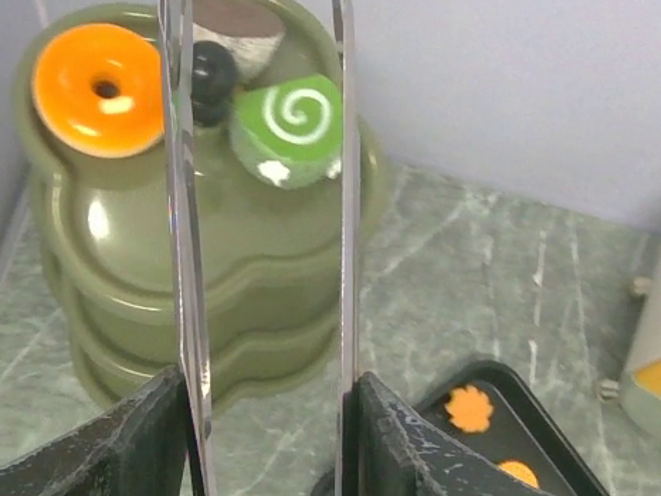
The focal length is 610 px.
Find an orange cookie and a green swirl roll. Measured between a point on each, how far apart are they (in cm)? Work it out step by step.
Orange cookie: at (95, 81), depth ≈ 30.3 cm
Green swirl roll: at (287, 116), depth ≈ 30.8 cm
Difference across the image ≈ 9.7 cm
Depth difference = 30.8 − 30.3 = 0.5 cm
Distance = √(difference across the image² + depth difference²) = √(9.7² + 0.5²) = 9.7 cm
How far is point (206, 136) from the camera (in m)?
0.32
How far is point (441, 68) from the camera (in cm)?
51.9
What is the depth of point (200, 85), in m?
0.27
